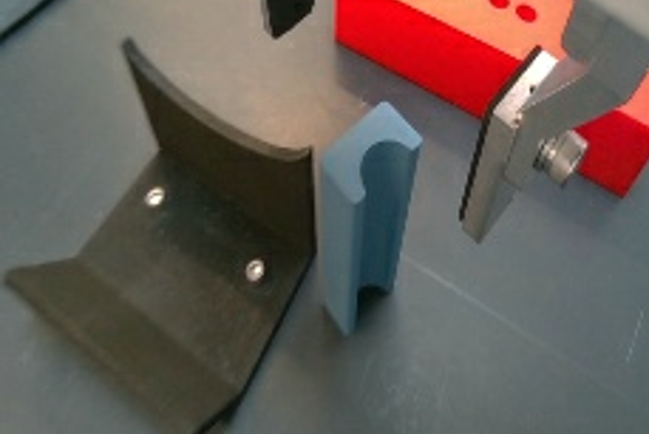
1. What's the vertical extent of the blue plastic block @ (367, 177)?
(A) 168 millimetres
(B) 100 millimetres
B
